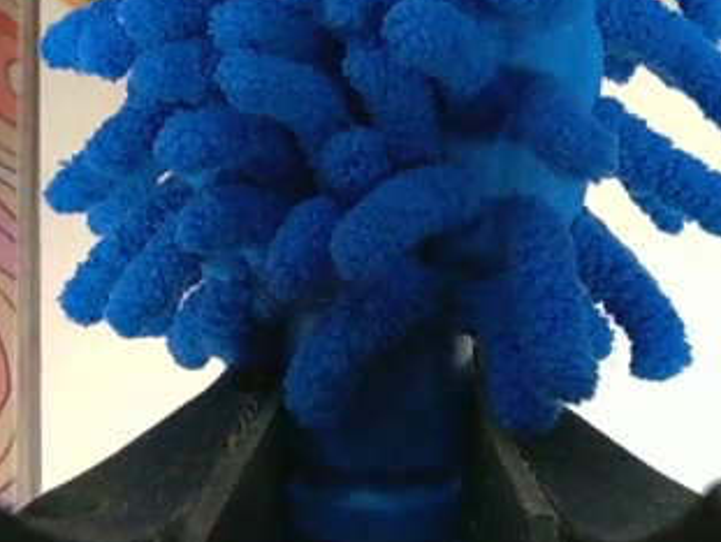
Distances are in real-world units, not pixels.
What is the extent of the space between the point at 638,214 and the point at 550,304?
0.442m

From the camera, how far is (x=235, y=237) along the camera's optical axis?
0.107m

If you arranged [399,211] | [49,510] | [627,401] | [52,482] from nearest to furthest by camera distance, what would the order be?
1. [49,510]
2. [399,211]
3. [627,401]
4. [52,482]

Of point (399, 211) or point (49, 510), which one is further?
point (399, 211)

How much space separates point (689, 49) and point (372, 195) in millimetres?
44

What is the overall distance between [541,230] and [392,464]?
0.106ft

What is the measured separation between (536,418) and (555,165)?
0.028 m

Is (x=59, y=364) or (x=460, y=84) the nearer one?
(x=460, y=84)

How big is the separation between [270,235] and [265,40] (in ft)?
0.074

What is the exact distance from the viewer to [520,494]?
0.256ft

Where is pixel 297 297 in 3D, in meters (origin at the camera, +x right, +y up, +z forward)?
(-0.007, -0.003, 0.107)

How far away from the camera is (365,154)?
0.332 ft

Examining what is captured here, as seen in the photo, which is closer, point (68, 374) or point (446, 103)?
point (446, 103)

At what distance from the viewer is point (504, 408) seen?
99 millimetres

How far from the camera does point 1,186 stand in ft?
2.380

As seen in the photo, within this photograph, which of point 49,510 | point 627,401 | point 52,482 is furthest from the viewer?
point 52,482

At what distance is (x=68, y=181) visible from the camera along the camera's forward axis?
124mm

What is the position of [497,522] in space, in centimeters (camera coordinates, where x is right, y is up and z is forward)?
(1.3, -2.4, 8.9)

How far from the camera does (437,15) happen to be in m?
0.094

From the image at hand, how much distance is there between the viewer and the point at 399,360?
10.7 centimetres

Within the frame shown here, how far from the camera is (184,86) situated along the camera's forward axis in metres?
0.108

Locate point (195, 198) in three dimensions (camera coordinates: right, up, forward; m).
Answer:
(-0.019, 0.009, 0.108)

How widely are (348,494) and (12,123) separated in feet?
2.352
